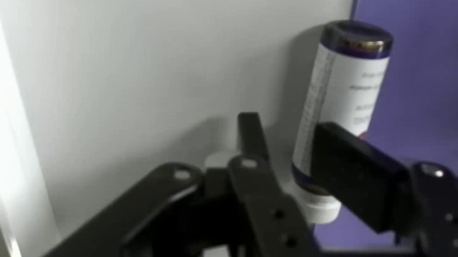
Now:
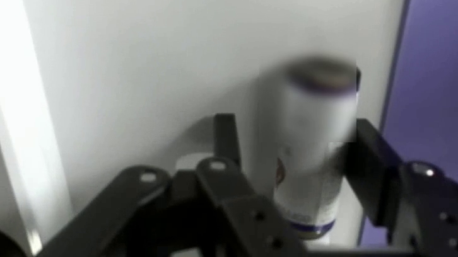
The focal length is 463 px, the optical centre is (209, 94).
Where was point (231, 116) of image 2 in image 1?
moved
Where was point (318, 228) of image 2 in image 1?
hidden
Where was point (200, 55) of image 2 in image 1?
[158, 10]
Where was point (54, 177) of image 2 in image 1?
[17, 128]
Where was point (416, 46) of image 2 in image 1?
[372, 6]
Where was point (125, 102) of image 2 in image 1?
[86, 56]
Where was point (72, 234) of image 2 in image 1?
on the gripper
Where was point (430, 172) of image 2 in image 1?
on the gripper
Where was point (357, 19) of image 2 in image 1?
out of view
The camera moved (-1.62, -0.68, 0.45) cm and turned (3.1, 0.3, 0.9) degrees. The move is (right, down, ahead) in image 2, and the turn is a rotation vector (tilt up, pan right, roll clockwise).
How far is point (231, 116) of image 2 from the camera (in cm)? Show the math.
In image 1: it moved, so can't triangulate
Depth ≈ 16.2 cm
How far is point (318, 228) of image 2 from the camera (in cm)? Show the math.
In image 1: hidden, so can't triangulate
Depth ≈ 17.2 cm
